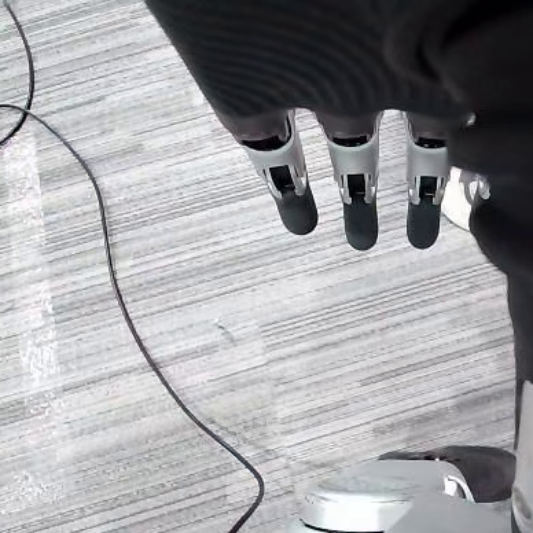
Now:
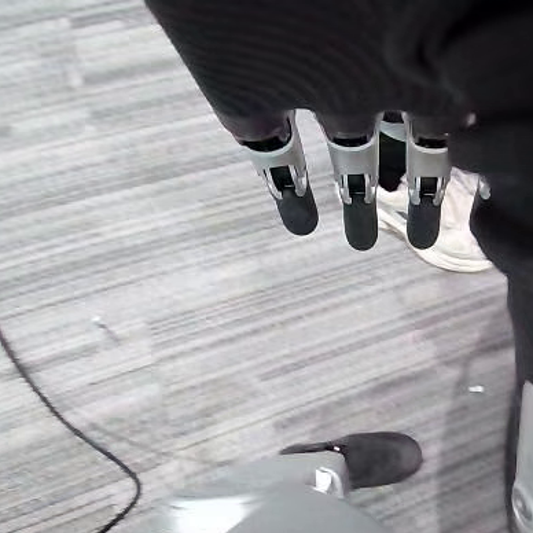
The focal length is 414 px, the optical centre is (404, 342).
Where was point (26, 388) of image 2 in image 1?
[156, 381]
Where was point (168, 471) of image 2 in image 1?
[276, 467]
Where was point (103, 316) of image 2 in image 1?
[222, 318]
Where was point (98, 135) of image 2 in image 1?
[217, 150]
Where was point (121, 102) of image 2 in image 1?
hidden
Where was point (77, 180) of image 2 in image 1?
[201, 192]
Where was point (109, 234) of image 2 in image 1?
[227, 242]
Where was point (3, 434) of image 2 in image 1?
[135, 423]
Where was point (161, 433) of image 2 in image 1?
[270, 430]
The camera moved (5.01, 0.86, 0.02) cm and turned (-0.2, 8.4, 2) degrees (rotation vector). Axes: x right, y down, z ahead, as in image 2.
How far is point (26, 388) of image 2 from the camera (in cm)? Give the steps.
Same point in image 1: (156, 381)
Lens distortion: small
Corrected for the turn = (156, 381) rotated by (0.2, -8.4, -2) degrees = (67, 394)
Disparity in x = 67 − 26 = 41 px
Pixels from centre = 67 − 404 = -337 px
Depth = (focal length × move right − pixels from centre × move ahead) / disparity = (414 × 5.01 − (-337) × 0.02) / 41 = (2074.14 − (-6.74)) / 41 = 2080.88 / 41 = 50.8 cm
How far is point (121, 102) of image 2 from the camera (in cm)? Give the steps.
Same point in image 1: hidden, so can't triangulate
Estimated depth ≈ 60.9 cm
